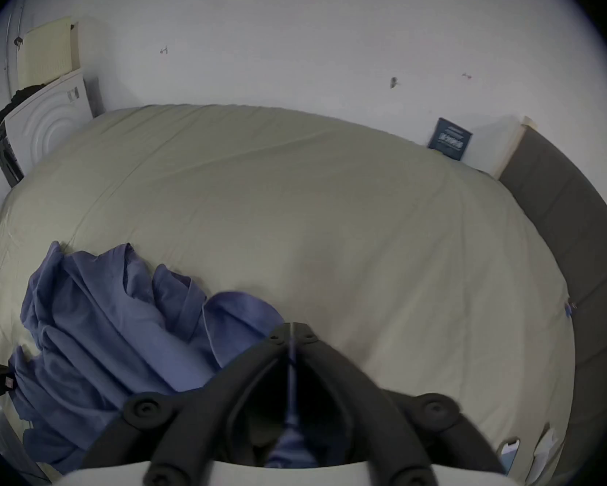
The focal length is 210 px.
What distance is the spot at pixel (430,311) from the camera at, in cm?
22.0 cm
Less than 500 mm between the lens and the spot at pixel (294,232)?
Yes
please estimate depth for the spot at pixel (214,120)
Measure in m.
0.492 m
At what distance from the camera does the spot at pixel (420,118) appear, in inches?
24.9 in
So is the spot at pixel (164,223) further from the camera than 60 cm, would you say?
No
